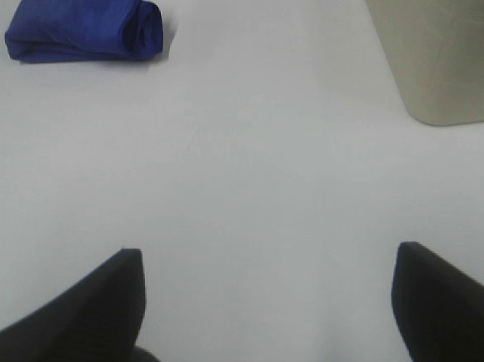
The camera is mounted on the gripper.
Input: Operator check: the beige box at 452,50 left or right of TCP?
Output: right
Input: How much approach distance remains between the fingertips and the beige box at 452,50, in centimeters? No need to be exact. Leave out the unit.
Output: 24
